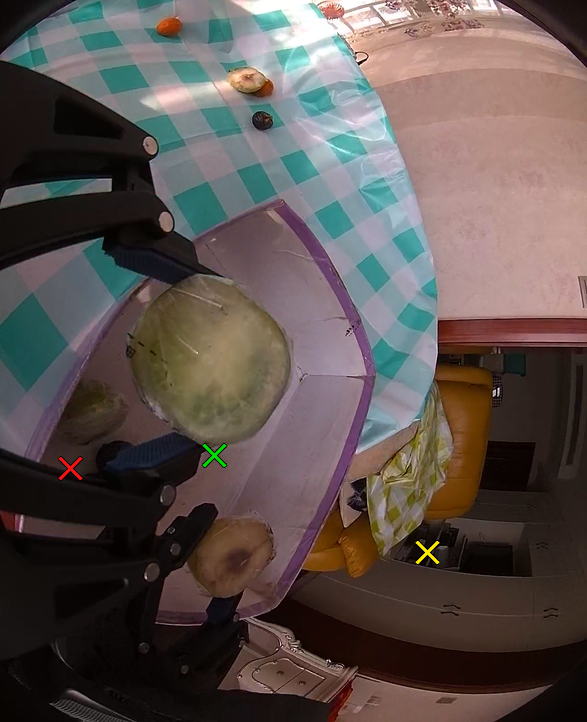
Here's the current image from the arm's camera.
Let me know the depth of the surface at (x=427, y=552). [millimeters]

1802

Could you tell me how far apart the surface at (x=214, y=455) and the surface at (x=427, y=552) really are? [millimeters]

2566

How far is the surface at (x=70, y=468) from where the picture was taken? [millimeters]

165

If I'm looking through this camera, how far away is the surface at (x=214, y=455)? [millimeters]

289

